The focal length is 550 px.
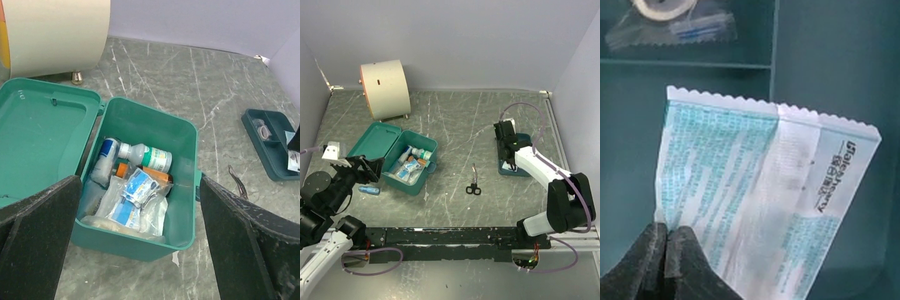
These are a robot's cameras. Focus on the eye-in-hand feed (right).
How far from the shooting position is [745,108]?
0.456 ft

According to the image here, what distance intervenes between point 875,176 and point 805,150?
11.1cm

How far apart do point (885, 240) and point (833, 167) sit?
12.0 cm

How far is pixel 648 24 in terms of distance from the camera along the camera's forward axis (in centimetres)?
18.6

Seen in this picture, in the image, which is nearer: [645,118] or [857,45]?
[645,118]

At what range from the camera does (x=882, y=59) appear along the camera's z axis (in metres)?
0.24

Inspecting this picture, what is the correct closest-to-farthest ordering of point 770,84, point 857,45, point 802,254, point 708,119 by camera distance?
point 708,119 → point 802,254 → point 770,84 → point 857,45

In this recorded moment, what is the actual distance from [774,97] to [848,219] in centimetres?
6.6

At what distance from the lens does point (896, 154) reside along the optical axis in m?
0.25

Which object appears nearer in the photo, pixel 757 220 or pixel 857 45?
pixel 757 220

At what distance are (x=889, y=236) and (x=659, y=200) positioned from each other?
143 millimetres

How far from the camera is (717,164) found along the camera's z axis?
0.14 meters

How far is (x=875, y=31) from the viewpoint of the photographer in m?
0.24

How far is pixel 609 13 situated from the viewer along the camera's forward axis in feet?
0.64

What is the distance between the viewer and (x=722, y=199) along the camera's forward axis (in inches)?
5.85

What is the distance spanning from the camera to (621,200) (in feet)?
0.68

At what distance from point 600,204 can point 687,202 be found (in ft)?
0.23

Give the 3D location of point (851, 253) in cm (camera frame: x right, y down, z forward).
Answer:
(4.5, 4.6, 25.2)

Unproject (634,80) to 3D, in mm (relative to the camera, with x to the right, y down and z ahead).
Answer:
(-43, -25, 201)

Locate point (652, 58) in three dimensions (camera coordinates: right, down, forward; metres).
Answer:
(-0.036, -0.033, 0.200)

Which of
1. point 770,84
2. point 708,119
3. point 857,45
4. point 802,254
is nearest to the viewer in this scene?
point 708,119

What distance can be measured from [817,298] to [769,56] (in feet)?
0.38
